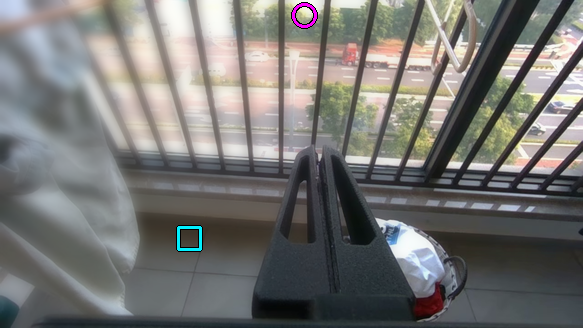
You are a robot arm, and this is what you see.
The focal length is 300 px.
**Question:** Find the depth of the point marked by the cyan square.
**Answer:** Approximately 139 cm

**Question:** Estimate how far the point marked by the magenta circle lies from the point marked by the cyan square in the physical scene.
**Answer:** Approximately 107 cm

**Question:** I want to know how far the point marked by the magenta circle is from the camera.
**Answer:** Approximately 90 cm

